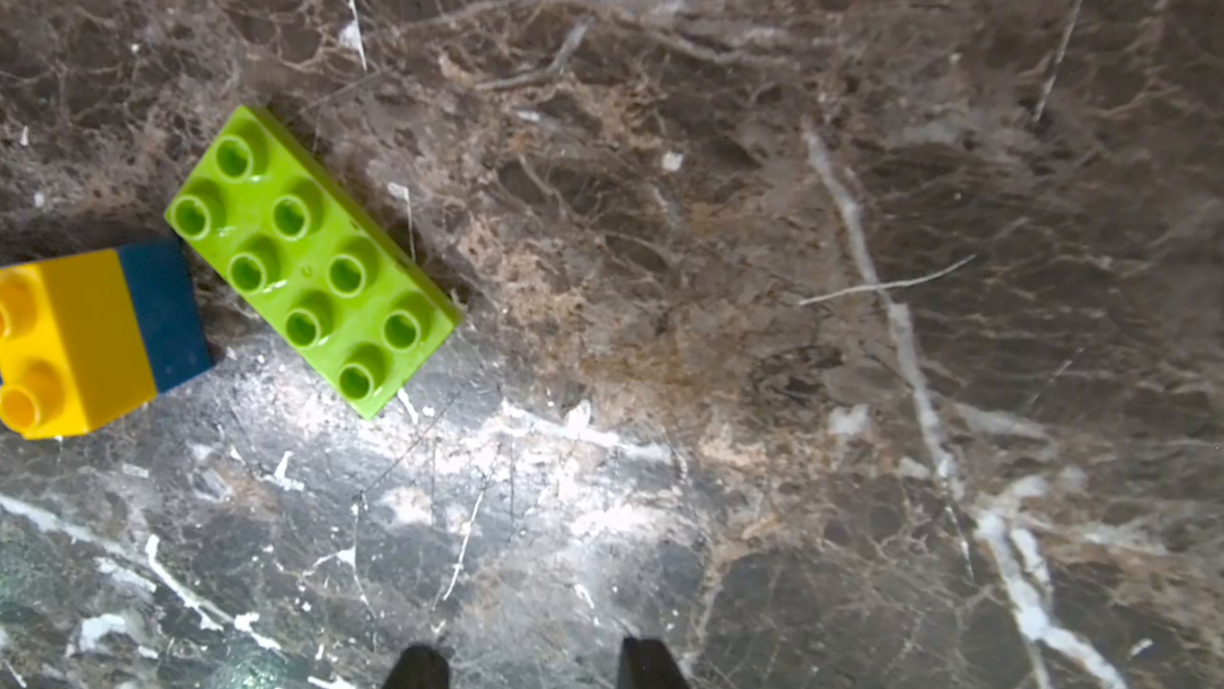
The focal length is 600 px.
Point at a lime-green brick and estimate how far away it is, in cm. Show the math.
Position in the image: (264, 214)
Edges: (257, 310), (360, 208)
Span in pixels = √((360 - 257)² + (310 - 208)²) = 145 px
Actual span ≈ 3.3 cm
Depth = focal length × actual span / span in pixels = 600 × 3.3 / 145 = 13.7 cm
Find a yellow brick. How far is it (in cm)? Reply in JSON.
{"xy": [48, 312], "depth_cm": 11.3}
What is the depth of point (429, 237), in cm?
14.0
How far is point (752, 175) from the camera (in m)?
0.13
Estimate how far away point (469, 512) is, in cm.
15.6
